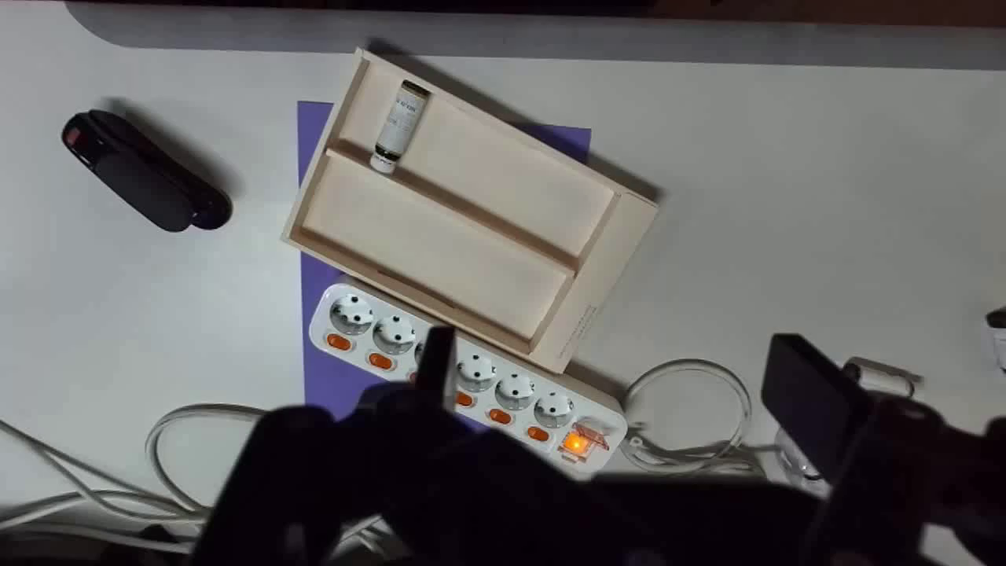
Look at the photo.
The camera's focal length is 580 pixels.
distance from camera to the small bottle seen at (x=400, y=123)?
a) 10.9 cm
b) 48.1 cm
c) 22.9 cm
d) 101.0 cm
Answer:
b) 48.1 cm
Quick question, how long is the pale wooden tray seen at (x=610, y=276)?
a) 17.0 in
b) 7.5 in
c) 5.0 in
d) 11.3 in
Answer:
d) 11.3 in
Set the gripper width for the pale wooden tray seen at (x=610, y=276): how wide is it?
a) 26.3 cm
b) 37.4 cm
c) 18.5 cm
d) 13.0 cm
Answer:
c) 18.5 cm
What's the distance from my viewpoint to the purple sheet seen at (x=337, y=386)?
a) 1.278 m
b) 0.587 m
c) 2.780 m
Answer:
b) 0.587 m
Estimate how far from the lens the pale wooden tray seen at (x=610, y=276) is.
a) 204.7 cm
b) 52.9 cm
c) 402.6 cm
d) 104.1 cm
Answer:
b) 52.9 cm
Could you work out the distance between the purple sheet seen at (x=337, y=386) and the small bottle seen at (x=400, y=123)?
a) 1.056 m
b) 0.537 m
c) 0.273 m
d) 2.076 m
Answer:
c) 0.273 m
